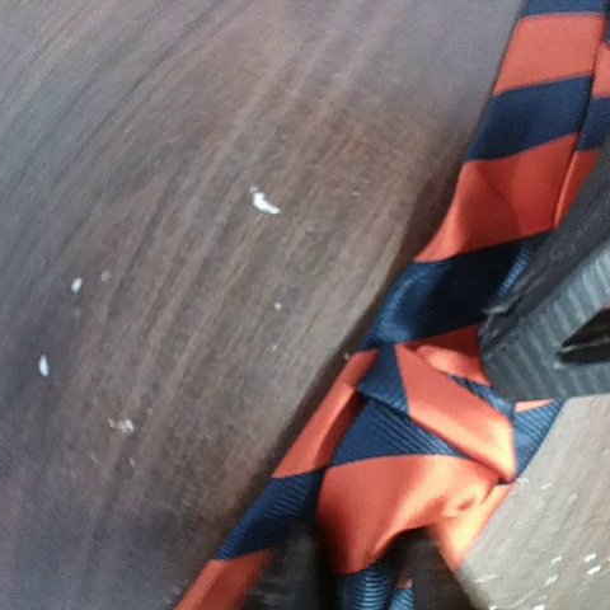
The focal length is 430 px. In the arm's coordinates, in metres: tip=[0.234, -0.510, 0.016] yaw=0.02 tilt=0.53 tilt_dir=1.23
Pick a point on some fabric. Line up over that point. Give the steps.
Fabric: pixel (412, 445)
Going straight down, the gripper lands at: (361, 539)
Gap right in the image ≈ 0.008 m
Gap up in the image ≈ 0.027 m
Image right, in the arm's axes = (cos(yaw), sin(yaw)) = (cos(0.02), sin(0.02)) = (1.000, 0.020)
Image up, in the arm's axes = (-sin(yaw), cos(yaw)) = (-0.020, 1.000)
Move = gap right × image right + gap up × image up = 0.008 × (1.000, 0.020) + 0.027 × (-0.020, 1.000) = (0.007, 0.027) m
Goal = tip + move = (0.234, -0.510) + (0.007, 0.027) = (0.241, -0.483) m
Length of the move = √(0.007² + 0.027²) = 0.028 m
Already lined up (within 0.02 m)? 0.028 ≥ 0.02, so no
